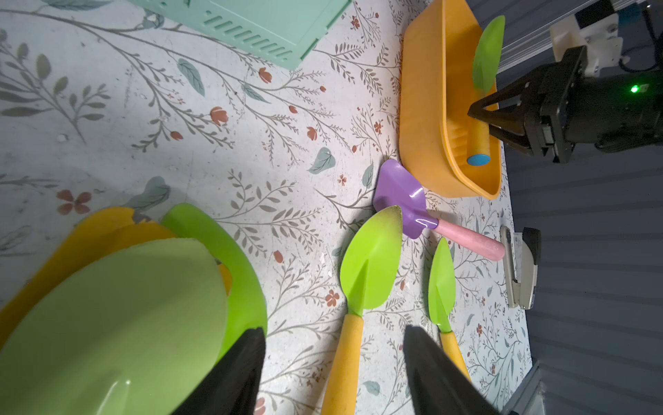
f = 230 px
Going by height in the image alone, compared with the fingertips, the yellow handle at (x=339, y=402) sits lower.
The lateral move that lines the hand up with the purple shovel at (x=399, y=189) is 0.08 metres right.
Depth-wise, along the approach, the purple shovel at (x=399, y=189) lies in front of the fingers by 0.19 metres.
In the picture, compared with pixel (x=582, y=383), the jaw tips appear higher.
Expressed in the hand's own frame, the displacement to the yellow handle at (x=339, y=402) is 0.01 metres right, 0.10 metres down and 0.02 metres forward.
